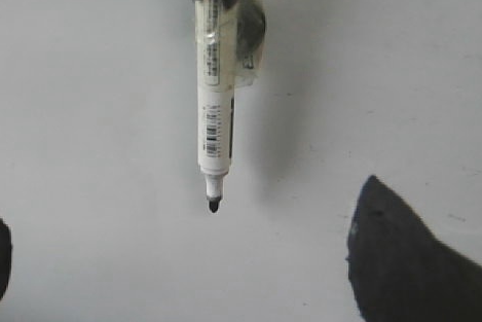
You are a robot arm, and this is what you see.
Lining up with the board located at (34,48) — what's the left/right and up/down move for the gripper?
1) right by 64 mm, then up by 22 mm
2) left by 64 mm, then up by 22 mm
3) left by 64 mm, then down by 22 mm
4) right by 64 mm, then down by 22 mm
=> 2)
How should I move, left or right, to get my gripper in line with the white marker?
1) left
2) right
=> 2)
Robot self-check: advance 200 mm in gripper direction; still short of the white marker?
1) Yes
2) No
=> 2)
how far do the fingers have to go forward to get to the board
1) 65 mm
2) 131 mm
3) 32 mm
=> 2)
